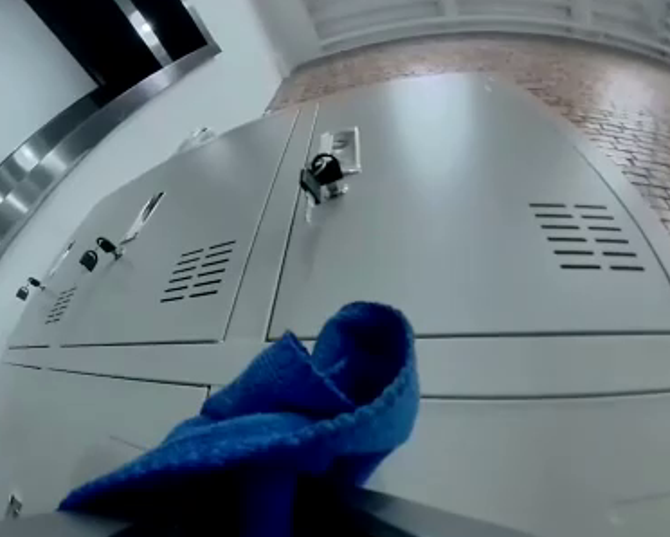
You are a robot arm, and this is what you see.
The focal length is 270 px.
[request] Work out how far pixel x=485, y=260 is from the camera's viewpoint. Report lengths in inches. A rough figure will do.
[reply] 6
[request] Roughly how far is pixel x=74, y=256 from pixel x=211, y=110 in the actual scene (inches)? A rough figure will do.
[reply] 52
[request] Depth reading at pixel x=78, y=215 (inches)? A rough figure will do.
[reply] 23
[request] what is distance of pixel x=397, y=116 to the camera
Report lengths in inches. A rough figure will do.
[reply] 13
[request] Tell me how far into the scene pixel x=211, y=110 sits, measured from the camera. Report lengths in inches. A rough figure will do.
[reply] 54
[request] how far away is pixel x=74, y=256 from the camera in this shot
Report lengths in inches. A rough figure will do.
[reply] 15
